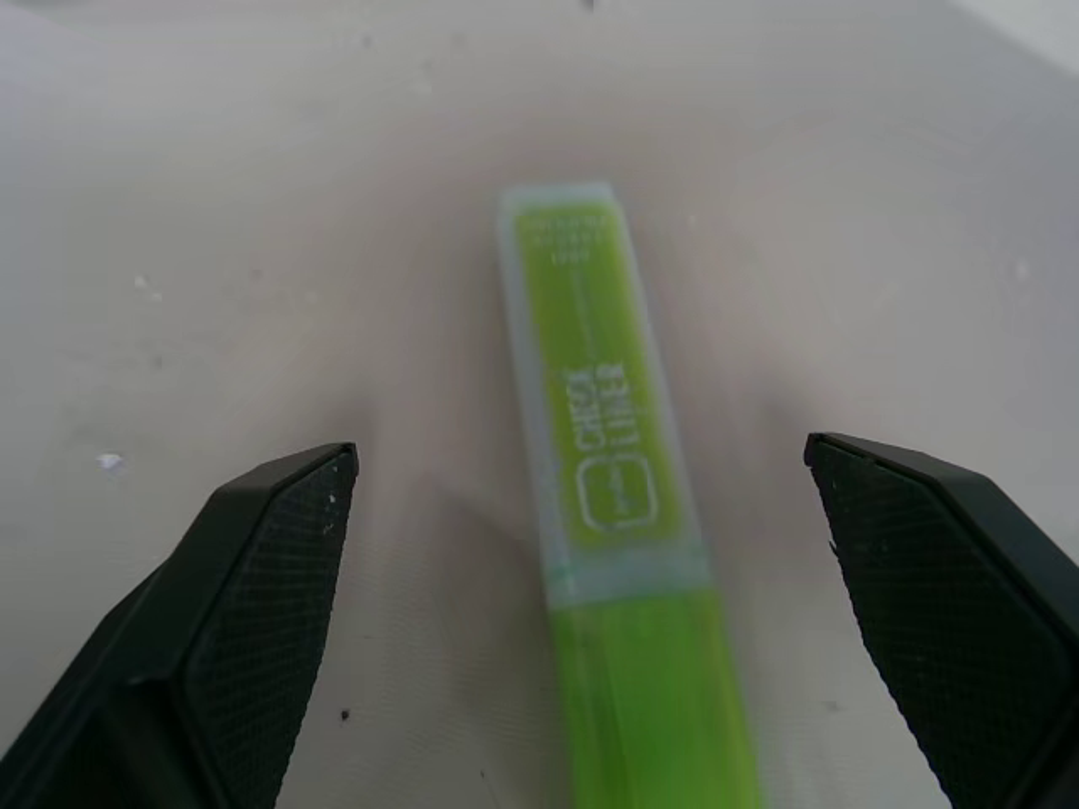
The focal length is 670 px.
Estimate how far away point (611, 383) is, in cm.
11.6
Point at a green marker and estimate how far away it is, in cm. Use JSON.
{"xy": [646, 669], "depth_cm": 9.7}
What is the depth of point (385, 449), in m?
0.130
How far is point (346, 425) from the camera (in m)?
0.131
